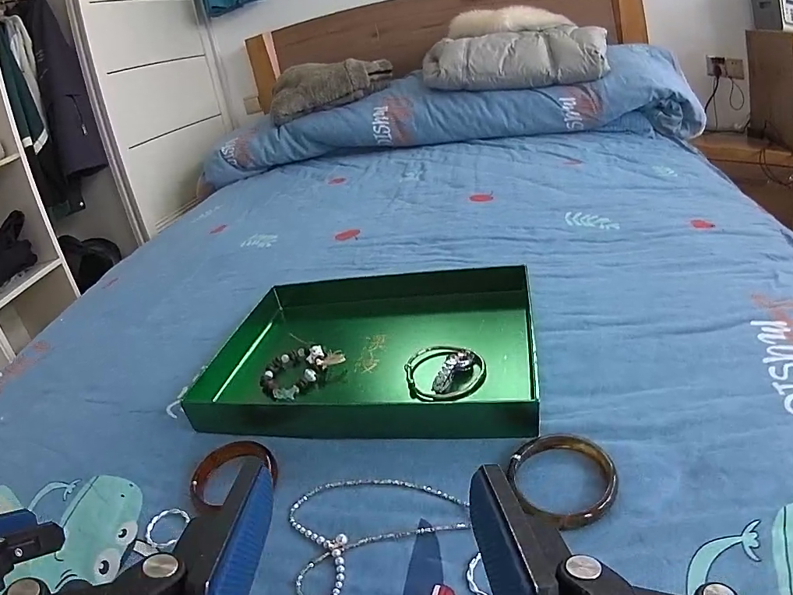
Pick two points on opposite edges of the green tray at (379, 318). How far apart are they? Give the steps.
Physical size ≈ 30.7 cm
Edges: (210, 362), (534, 351)
Size in the image = √((534 - 210)² + (362 - 351)²) = 324 px
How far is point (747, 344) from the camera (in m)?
0.344
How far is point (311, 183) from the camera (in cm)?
115.3
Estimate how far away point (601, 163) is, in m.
0.921
